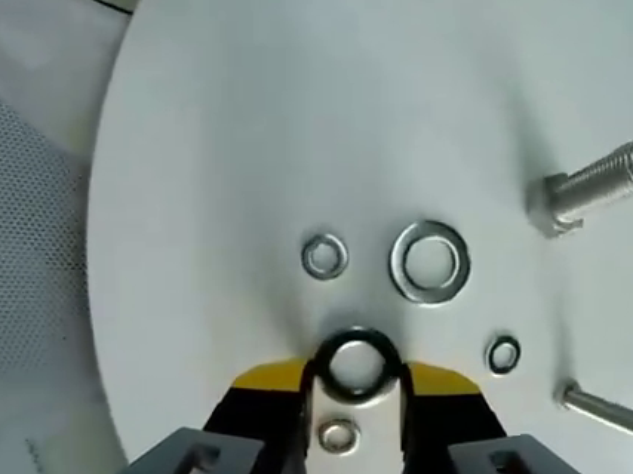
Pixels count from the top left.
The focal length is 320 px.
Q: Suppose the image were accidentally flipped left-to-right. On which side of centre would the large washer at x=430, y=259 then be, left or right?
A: left
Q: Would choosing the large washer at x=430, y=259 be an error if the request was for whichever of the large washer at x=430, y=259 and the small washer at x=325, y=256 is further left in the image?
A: yes
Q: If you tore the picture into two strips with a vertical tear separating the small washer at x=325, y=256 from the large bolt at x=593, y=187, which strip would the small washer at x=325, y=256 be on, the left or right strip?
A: left
